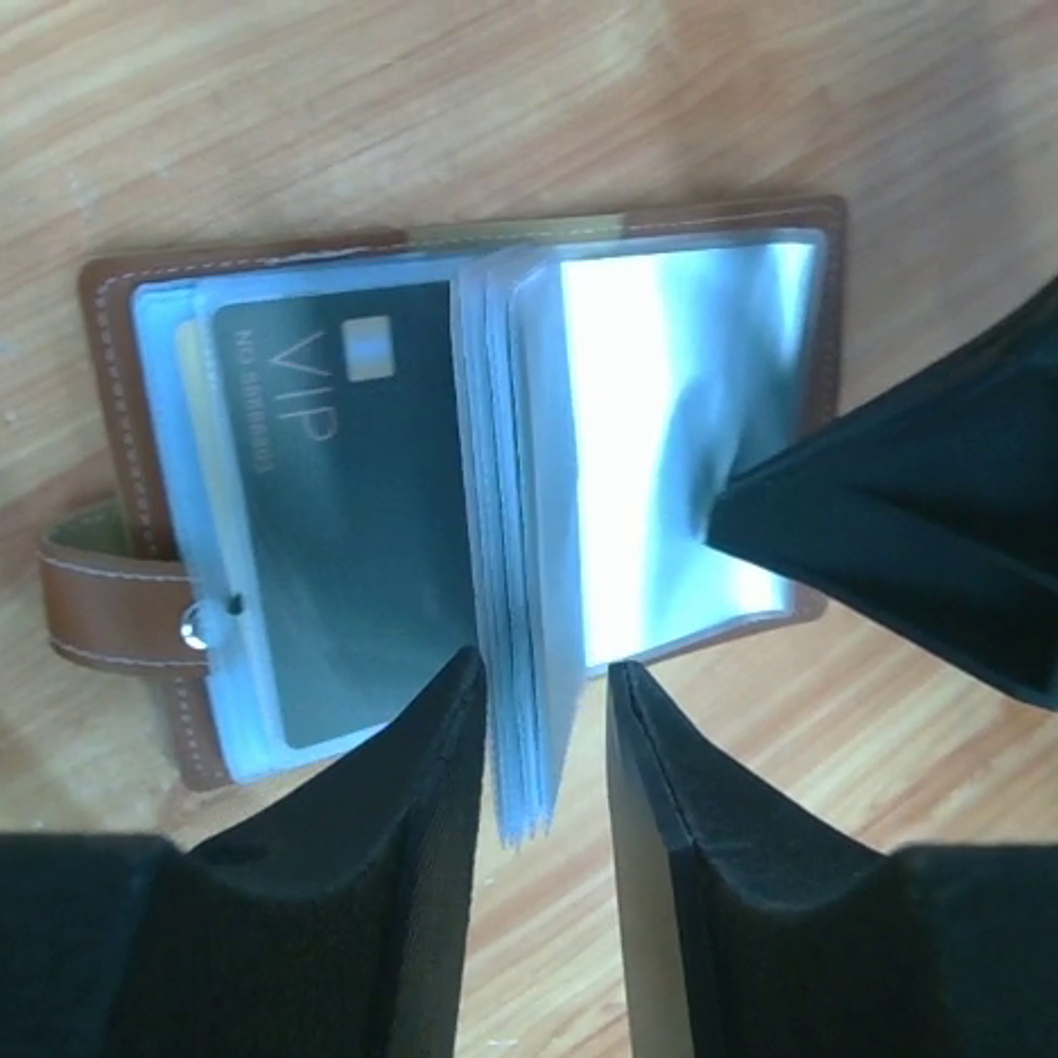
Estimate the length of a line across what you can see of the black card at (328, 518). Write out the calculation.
Physical span ≈ 4.0 cm
Edges: (249, 527), (465, 503)
Span in pixels = sqrt((465 - 249)^2 + (527 - 503)^2) = 217 px
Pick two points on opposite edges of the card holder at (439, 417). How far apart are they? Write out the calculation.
Physical span ≈ 13.3 cm
Edges: (45, 568), (705, 514)
Span in pixels = sqrt((705 - 45)^2 + (568 - 514)^2) = 662 px
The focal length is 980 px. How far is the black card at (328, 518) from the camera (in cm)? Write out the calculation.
Depth = focal length * physical span / span in pixels = 980 * 4.0 / 217 = 18.1 cm
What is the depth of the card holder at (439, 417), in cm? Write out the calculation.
Depth = focal length * physical span / span in pixels = 980 * 13.3 / 662 = 19.7 cm
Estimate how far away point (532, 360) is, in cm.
18.6
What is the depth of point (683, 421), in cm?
21.0
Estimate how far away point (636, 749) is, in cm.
10.7
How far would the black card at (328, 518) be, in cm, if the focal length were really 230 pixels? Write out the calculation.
Depth = focal length * physical span / span in pixels = 230 * 4.0 / 217 = 4.2 cm
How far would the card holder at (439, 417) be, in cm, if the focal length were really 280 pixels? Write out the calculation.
Depth = focal length * physical span / span in pixels = 280 * 13.3 / 662 = 5.6 cm
